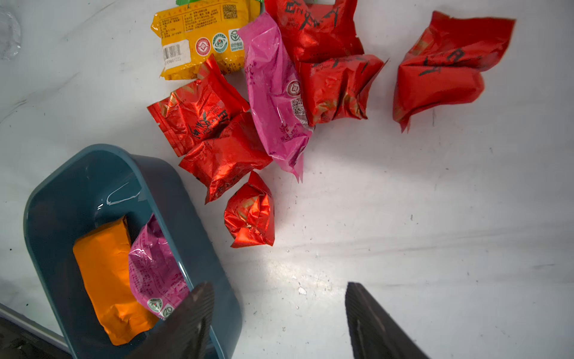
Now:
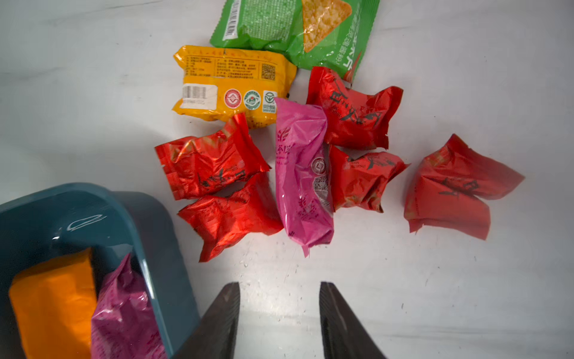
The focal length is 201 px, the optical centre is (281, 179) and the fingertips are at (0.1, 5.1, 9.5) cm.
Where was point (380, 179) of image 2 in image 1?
[346, 74]
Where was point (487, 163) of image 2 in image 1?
[473, 25]
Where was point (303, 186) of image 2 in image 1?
[281, 112]
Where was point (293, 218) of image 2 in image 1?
[274, 141]
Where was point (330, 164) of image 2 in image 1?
[301, 81]
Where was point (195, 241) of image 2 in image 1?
[201, 191]
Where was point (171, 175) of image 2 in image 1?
[168, 133]
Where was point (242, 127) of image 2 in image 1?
[214, 70]
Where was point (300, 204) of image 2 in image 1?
[282, 130]
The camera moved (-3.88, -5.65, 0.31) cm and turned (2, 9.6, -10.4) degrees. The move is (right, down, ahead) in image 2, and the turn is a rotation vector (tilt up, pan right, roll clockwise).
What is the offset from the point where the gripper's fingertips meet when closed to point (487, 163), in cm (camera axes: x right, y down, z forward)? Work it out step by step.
Same point in image 1: (473, 25)
Lens distortion: small, but non-square pixels can throw off triangulation
Estimated depth: about 15.1 cm
Right of the camera = (x - centre x) * depth / focal length = (487 - 281) * 15.1 / 201 = 15.5 cm
Down from the camera = (y - centre y) * depth / focal length = (163 - 179) * 15.1 / 201 = -1.2 cm
From the fingertips = (right, down, depth) - fingertips = (15.5, -1.2, 15.1) - (0.1, 5.1, 9.5) = (15.4, -6.3, 5.6) cm
Would the fingertips close on that exact spot? no
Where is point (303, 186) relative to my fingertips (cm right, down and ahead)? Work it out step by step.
Same point in image 1: (281, 112)
Lens distortion: small
Corrected for the turn = (281, 112) rotated by (-2, -9.6, 10.4) degrees = (259, 117)
Shift in y = 117 - 186 = -69 px
Pixels from centre = 117 - 179 = -62 px
Depth = (focal length * move down - pixels from centre * move ahead) / shift = (201 * (-5.65) - (-62) * 0.31) / (-69) = (-1135.65 - (-19.22)) / (-69) = -1116.43 / (-69) = 16.2 cm
Right of the camera = (x - centre x) * depth / focal length = (303 - 281) * 16.2 / 201 = 1.8 cm
Down from the camera = (y - centre y) * depth / focal length = (186 - 179) * 16.2 / 201 = 0.6 cm
From the fingertips = (right, down, depth) - fingertips = (1.8, 0.6, 16.2) - (0.1, 5.1, 9.5) = (1.7, -4.5, 6.7) cm
Would the fingertips close on that exact spot? no
